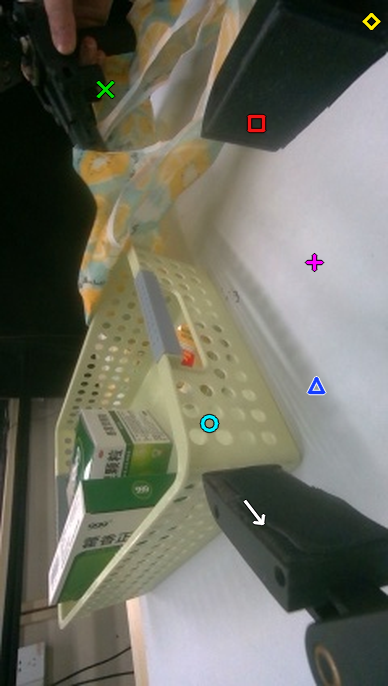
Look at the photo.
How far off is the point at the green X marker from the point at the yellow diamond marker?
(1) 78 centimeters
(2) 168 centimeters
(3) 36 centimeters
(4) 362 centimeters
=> (3)
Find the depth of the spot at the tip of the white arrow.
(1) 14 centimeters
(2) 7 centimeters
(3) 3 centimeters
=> (2)
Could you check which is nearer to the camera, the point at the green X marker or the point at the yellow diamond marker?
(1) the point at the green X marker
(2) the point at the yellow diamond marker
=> (2)
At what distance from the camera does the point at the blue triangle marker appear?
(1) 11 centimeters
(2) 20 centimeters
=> (2)
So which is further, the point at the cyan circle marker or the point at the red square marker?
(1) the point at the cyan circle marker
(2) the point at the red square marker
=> (1)
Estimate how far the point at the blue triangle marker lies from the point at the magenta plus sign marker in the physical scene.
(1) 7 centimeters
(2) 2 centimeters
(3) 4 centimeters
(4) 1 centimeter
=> (1)
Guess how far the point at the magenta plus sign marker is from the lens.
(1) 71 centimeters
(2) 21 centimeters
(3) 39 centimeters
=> (2)
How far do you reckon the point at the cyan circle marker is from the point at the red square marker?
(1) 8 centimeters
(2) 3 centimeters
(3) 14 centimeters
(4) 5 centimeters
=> (3)
